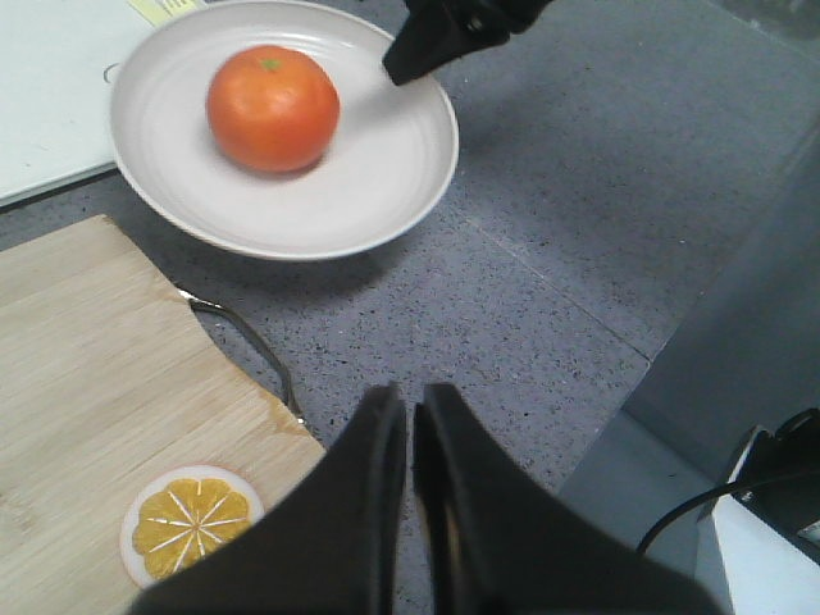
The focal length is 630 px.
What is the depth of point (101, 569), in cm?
25.4
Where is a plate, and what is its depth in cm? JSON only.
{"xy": [386, 169], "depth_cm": 39.9}
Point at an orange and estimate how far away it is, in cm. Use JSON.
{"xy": [272, 105], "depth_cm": 34.0}
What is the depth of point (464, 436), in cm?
9.8
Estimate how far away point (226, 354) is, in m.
0.348
